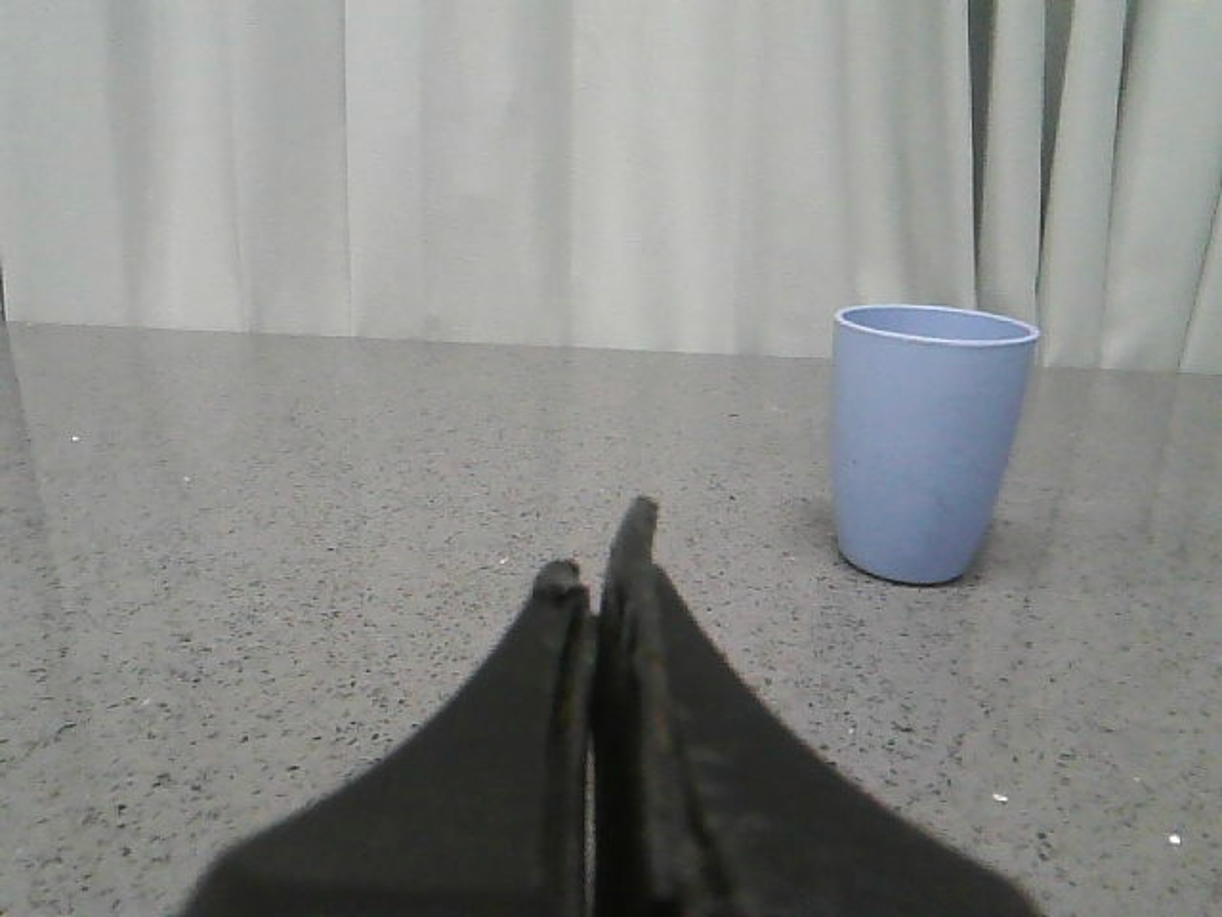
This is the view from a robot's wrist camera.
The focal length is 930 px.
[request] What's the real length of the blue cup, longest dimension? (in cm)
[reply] 12.2
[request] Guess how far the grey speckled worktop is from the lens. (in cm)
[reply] 37.7
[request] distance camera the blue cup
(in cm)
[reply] 36.2
